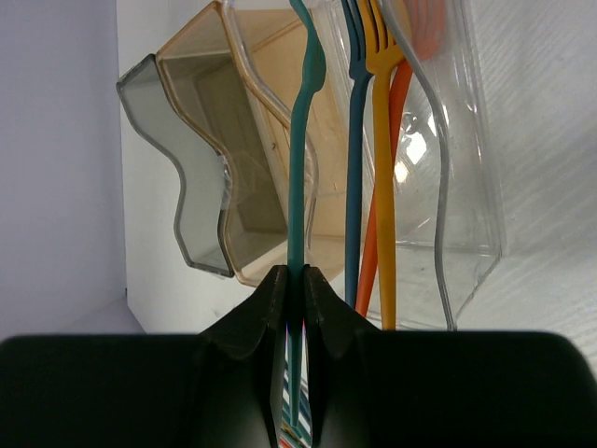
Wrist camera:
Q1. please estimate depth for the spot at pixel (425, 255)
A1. Maybe 21.8 cm.

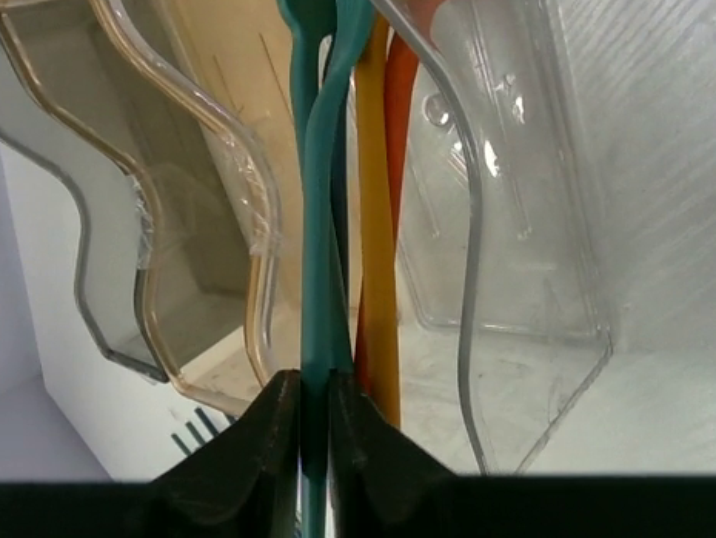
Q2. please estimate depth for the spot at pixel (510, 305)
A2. Maybe 19.0 cm.

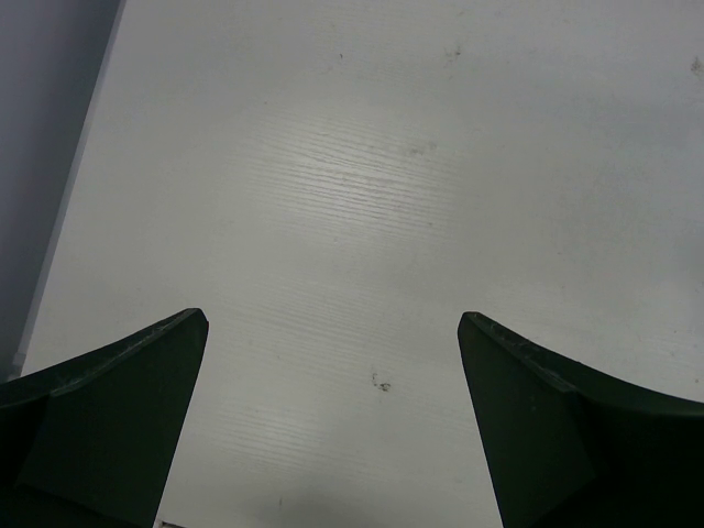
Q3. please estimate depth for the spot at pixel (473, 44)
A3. Maybe 34.4 cm.

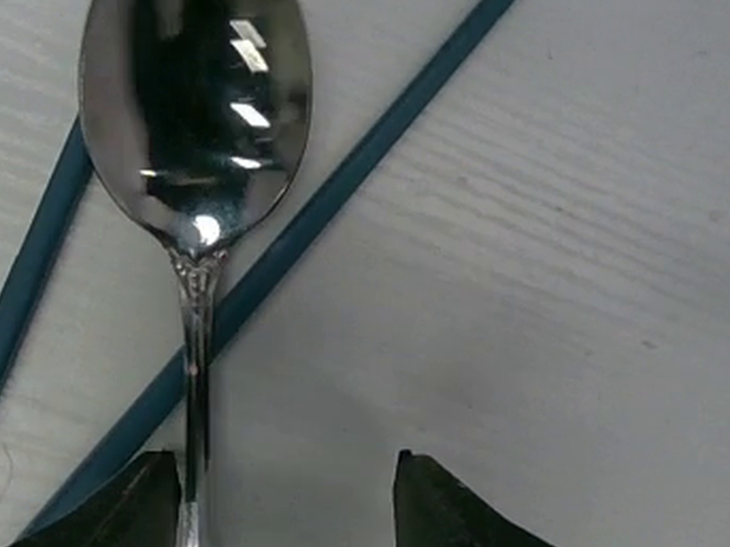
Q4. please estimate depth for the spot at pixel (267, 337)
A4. Maybe 14.7 cm.

